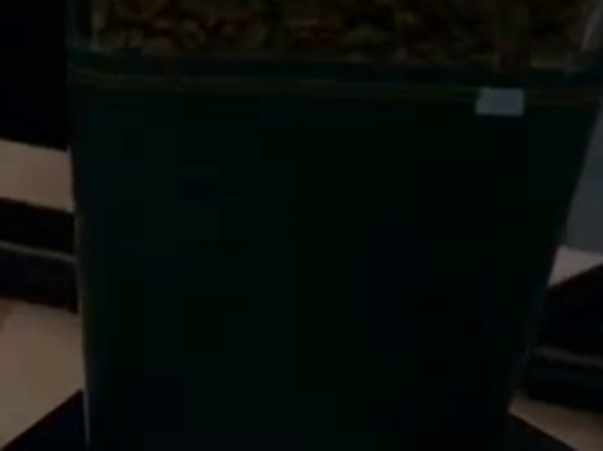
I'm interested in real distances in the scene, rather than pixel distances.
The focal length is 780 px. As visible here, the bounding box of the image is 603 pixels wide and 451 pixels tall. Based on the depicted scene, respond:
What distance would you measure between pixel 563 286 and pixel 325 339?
0.428m

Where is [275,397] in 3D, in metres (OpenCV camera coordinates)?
(-0.003, 0.017, 0.076)

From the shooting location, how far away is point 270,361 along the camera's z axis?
7.4cm

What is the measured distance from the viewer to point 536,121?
0.065 m

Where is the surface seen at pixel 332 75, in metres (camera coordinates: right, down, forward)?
(0.002, -0.012, 0.063)

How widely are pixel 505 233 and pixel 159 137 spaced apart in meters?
0.030

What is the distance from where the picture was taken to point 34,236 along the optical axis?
0.469 metres

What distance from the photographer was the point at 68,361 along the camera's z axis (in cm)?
38.9

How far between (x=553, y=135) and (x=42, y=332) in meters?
0.378

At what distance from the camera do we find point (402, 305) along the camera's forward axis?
0.072 metres

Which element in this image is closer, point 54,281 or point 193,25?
point 193,25

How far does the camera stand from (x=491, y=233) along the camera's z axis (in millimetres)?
69

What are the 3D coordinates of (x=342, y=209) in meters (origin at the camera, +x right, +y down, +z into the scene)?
(0.003, -0.001, 0.068)

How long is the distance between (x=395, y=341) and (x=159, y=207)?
0.025 meters

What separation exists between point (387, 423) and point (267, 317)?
0.057 ft

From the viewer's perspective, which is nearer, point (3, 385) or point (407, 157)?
point (407, 157)

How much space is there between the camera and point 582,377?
17.79 inches

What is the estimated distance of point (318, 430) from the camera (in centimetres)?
7.8

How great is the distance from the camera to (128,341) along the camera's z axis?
0.238 ft

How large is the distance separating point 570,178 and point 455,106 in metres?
0.012

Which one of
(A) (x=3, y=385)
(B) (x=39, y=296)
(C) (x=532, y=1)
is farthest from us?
(B) (x=39, y=296)

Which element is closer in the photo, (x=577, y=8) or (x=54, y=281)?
(x=577, y=8)

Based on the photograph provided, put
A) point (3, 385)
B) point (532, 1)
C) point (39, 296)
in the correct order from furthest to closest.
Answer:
point (39, 296) > point (3, 385) > point (532, 1)
